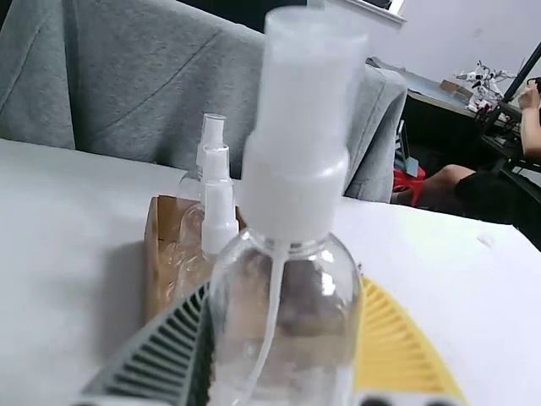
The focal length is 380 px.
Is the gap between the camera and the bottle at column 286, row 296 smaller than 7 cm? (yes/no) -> No
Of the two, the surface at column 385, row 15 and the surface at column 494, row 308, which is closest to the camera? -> The surface at column 494, row 308
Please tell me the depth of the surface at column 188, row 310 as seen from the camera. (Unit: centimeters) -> About 9.9 cm
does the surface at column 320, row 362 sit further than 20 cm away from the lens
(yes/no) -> No
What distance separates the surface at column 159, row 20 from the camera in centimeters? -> About 43.4 cm
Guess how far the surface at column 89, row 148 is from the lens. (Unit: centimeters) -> About 51.2 cm
